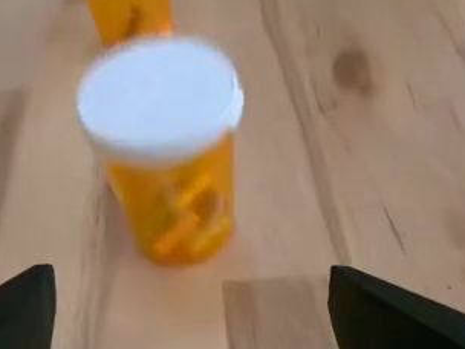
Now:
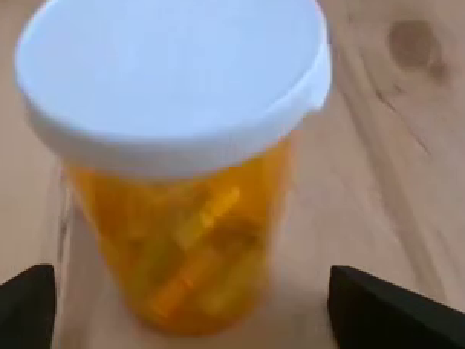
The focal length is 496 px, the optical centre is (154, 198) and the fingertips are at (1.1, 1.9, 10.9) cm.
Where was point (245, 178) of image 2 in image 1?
[200, 167]
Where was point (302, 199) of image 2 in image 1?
[258, 182]
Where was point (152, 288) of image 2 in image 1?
[156, 237]
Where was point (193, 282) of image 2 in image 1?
[181, 233]
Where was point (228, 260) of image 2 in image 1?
[202, 219]
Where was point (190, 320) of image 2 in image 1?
[180, 258]
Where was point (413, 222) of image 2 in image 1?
[331, 195]
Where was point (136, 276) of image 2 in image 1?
[146, 230]
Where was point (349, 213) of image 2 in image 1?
[289, 191]
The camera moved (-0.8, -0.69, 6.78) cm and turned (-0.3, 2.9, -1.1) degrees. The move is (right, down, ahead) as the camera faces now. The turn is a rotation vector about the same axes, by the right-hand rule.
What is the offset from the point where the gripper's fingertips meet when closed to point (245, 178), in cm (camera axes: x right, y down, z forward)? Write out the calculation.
In image 1: (200, 167)
Lens distortion: small
Corrected for the turn = (200, 167) rotated by (0.3, -2.9, 1.1) degrees = (175, 165)
Parallax in x = 175 - 245 = -70 px
Pixels from centre = 175 - 154 = 21 px
Depth = (focal length × move right - pixels from centre × move ahead) / parallax = (496 × (-0.8) - 21 × 6.78) / (-70) = (-396.8 - 142.38) / (-70) = -539.18 / (-70) = 7.7 cm
Right of the camera = (x - centre x) × depth / focal length = (245 - 154) × 7.7 / 496 = 1.4 cm
Down from the camera = (y - centre y) × depth / focal length = (178 - 198) × 7.7 / 496 = -0.3 cm
Offset = (right, down, depth) - fingertips = (1.4, -0.3, 7.7) - (1.1, 1.9, 10.9) = (0.3, -2.2, -3.2) cm
Between the fingers? no
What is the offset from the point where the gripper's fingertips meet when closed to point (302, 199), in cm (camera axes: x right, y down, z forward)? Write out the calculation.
In image 1: (258, 182)
Lens distortion: small
Corrected for the turn = (258, 182) rotated by (0.3, -2.9, 1.1) degrees = (232, 181)
Parallax in x = 232 - 302 = -70 px
Pixels from centre = 232 - 154 = 78 px
Depth = (focal length × move right - pixels from centre × move ahead) / parallax = (496 × (-0.8) - 78 × 6.78) / (-70) = (-396.8 - 528.84) / (-70) = -925.64 / (-70) = 13.2 cm
Right of the camera = (x - centre x) × depth / focal length = (302 - 154) × 13.2 / 496 = 3.9 cm
Down from the camera = (y - centre y) × depth / focal length = (199 - 198) × 13.2 / 496 = 0.0 cm
Offset = (right, down, depth) - fingertips = (3.9, 0.0, 13.2) - (1.1, 1.9, 10.9) = (2.8, -1.9, 2.3) cm
Between the fingers? no
